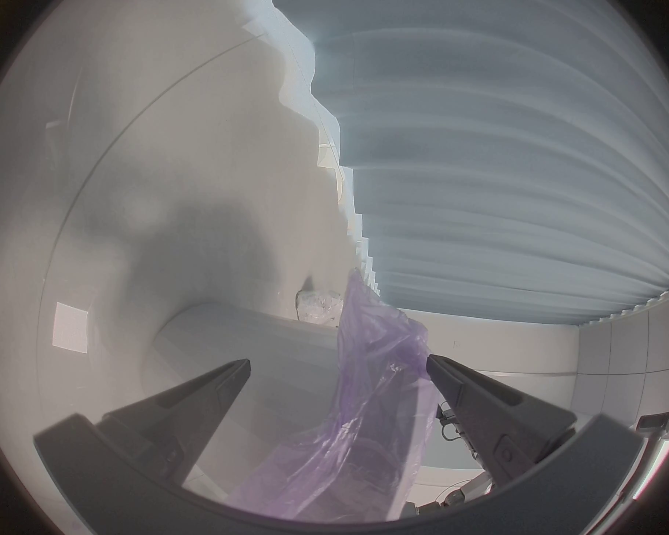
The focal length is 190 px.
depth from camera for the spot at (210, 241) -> 21.5 centimetres.
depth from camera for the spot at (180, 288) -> 18.2 centimetres.
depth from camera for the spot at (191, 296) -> 19.6 centimetres.
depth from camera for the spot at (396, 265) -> 106.0 centimetres.
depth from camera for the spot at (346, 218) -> 71.8 centimetres.
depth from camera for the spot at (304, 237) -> 44.7 centimetres.
